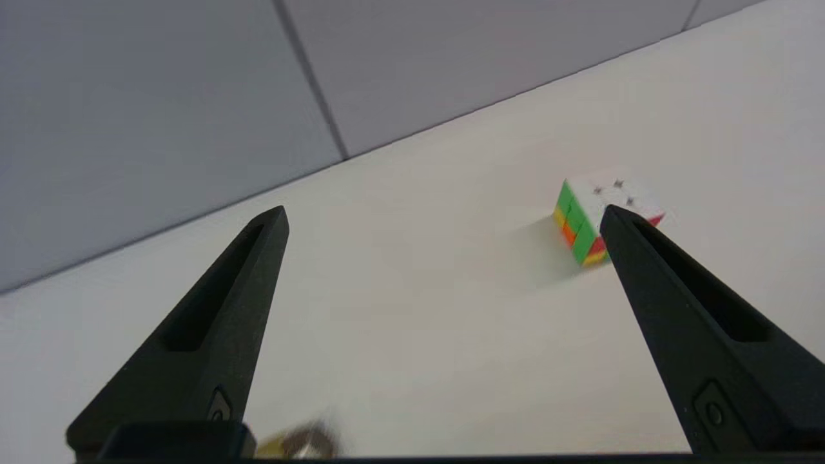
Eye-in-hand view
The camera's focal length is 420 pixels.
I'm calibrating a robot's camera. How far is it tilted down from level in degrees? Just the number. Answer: 60
